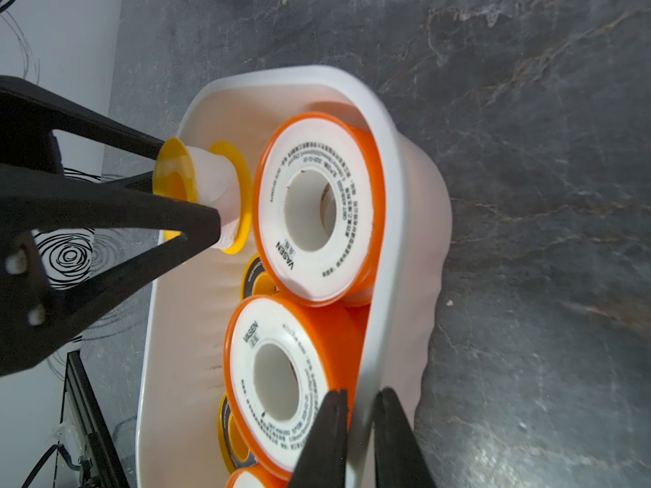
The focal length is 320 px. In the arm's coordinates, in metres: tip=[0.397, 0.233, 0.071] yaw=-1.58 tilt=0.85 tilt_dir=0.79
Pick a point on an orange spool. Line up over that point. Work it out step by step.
Orange spool: at (291, 348)
Spot straight below the gripper: (448, 354)
Gap right in the image ~ -0.043 m
Gap up in the image ~ 0.006 m
Image right, in the arm's axes = (cos(yaw), sin(yaw)) = (cos(-1.58), sin(-1.58)) = (-0.009, -1.000)
Image up, in the arm's axes = (-sin(yaw), cos(yaw)) = (1.000, -0.009)
Move = gap right * image right + gap up * image up = -0.043 * (-0.009, -1.000) + 0.006 * (1.000, -0.009) = (0.006, 0.043) m
New position = tip + move = (0.397, 0.233) + (0.006, 0.043) = (0.403, 0.276) m
Distance to move = sqrt(0.006**2 + 0.043**2) = 0.043 m
Lined up to begin with (within 0.02 m)? 0.043 >= 0.02, so no
